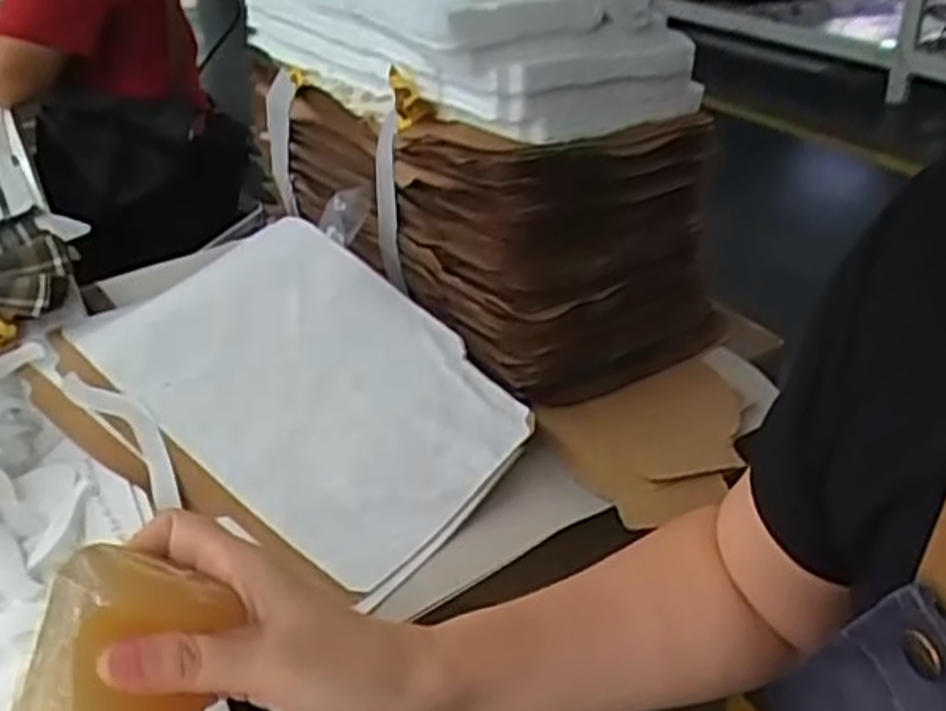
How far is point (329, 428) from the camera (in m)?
0.60
